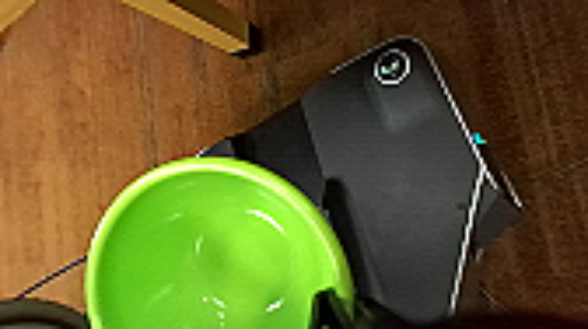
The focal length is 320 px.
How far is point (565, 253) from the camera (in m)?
0.60
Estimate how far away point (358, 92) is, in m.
0.52
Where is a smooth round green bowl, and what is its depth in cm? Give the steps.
Pixel: (215, 253)
Edges: (92, 243), (337, 243)
Span in the image = 337 − 92 = 245 px
True span ≈ 11.6 cm
Distance from the camera = focal length × true span ÷ span in the image = 320 × 11.6 ÷ 245 = 15.2 cm
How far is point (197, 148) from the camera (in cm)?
109.9
